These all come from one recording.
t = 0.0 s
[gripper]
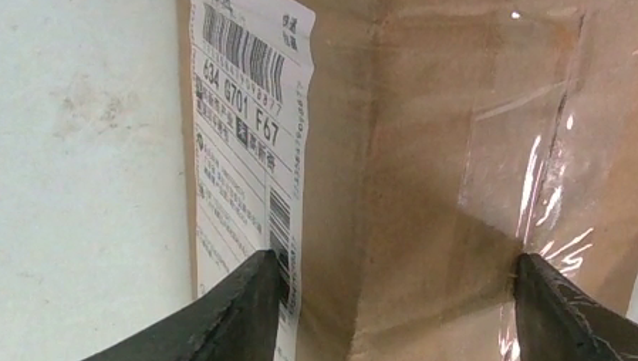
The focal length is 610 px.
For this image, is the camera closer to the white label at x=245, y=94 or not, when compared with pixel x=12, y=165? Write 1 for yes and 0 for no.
1

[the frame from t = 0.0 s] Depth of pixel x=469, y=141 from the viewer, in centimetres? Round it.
11 cm or so.

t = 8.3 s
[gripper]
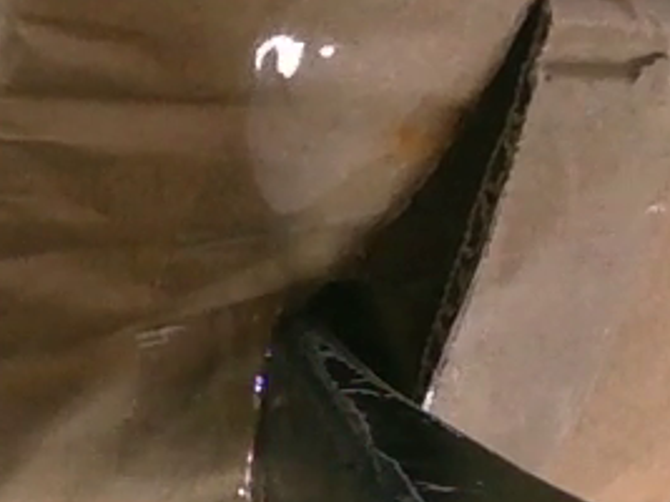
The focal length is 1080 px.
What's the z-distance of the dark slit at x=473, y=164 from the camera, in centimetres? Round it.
11 cm.

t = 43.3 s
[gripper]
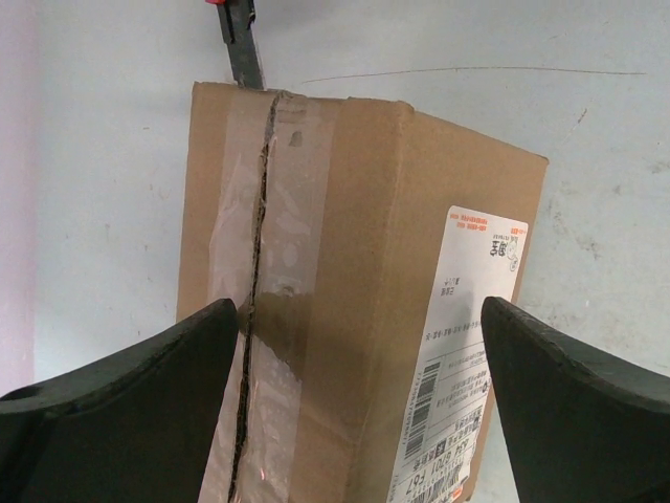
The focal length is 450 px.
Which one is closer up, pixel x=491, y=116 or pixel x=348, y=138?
Pixel x=348, y=138 is in front.

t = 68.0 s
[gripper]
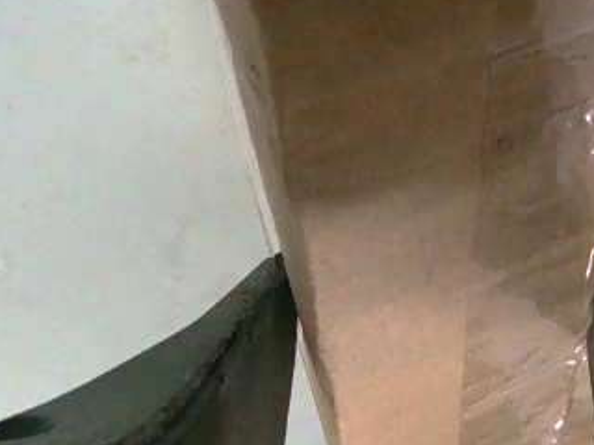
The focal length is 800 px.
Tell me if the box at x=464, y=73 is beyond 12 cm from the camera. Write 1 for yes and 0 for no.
0

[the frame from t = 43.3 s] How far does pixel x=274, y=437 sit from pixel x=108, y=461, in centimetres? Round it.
Approximately 8 cm.

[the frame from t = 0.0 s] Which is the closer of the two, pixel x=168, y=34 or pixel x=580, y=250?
Pixel x=580, y=250.

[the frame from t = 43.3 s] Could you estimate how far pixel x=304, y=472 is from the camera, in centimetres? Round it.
14 cm from the camera.

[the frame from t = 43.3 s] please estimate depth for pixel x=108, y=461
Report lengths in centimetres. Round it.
8 cm.

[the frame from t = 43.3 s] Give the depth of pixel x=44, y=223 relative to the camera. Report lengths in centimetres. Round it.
It's roughly 55 cm from the lens.

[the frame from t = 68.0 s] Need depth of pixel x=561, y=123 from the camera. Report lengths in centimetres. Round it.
Depth: 9 cm.

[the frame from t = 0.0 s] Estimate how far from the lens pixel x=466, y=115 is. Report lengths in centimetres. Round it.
11 cm, roughly.

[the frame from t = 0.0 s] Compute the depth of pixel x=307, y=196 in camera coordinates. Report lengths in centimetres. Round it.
About 12 cm.

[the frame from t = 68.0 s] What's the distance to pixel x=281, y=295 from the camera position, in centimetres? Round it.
The camera is 13 cm from pixel x=281, y=295.

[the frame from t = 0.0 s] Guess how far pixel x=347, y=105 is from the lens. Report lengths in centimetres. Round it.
Maybe 11 cm.

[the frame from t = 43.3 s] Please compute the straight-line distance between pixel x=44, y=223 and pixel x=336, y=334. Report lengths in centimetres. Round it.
I get 55 cm.

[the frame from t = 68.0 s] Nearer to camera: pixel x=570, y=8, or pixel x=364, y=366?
Looks like pixel x=570, y=8.

